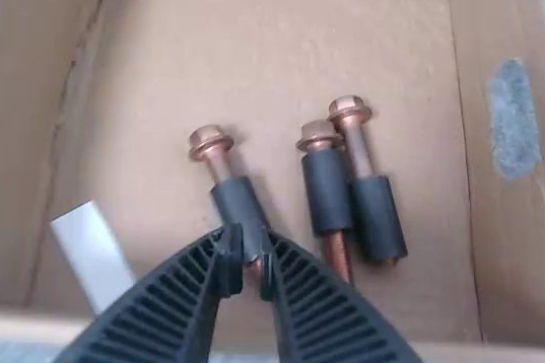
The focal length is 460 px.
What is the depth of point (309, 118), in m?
0.217
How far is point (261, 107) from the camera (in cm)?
21.7
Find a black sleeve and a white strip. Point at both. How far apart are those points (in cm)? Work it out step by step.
Black sleeve: at (232, 200), depth: about 18.5 cm
White strip: at (93, 255), depth: about 18.8 cm
Gap in the image plane: about 6.1 cm
Depth gap = 18.8 - 18.5 = 0.3 cm
Total distance = sqrt(gap in the image plane^2 + depth gap^2) = sqrt(6.1^2 + 0.3^2) = 6.1 cm
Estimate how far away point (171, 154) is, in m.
0.205
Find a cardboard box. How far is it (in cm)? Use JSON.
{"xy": [281, 31], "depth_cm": 23.3}
